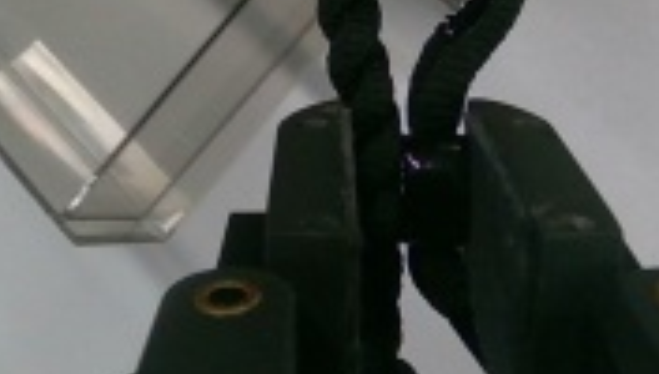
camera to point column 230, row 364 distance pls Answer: Estimated at 6.5 cm.
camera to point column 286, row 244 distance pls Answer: Estimated at 7.8 cm.
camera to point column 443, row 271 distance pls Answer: Estimated at 9.9 cm.
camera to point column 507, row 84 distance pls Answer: Estimated at 21.7 cm.
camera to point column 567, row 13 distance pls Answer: Estimated at 21.4 cm.
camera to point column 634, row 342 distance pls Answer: Estimated at 6.8 cm.
